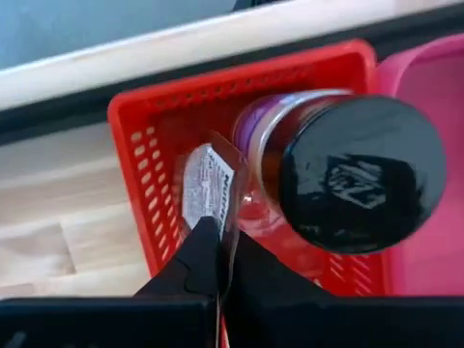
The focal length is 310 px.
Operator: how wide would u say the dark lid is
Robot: 0.04 metres
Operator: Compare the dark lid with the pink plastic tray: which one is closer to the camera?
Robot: the dark lid
